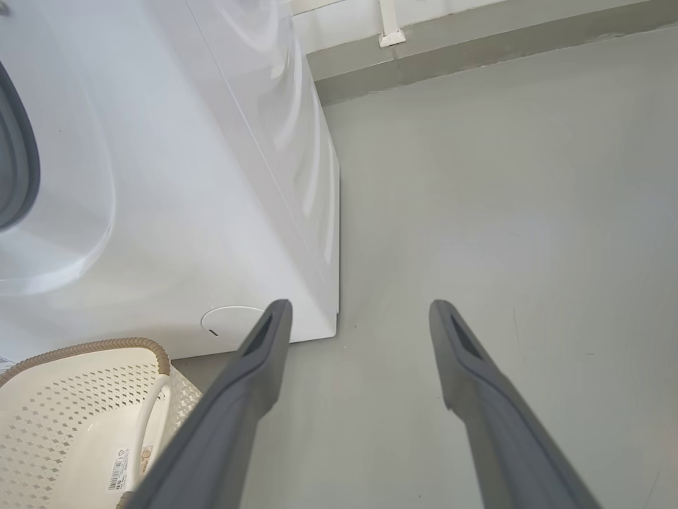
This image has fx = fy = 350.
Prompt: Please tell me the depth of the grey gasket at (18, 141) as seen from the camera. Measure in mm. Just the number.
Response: 257

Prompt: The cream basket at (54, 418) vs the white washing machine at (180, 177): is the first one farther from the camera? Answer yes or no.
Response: Yes.

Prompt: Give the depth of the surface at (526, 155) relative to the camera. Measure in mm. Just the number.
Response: 580

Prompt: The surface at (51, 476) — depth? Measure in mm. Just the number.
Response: 446

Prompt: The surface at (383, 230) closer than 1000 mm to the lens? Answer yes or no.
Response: Yes.

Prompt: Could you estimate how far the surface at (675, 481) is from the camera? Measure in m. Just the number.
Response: 0.278

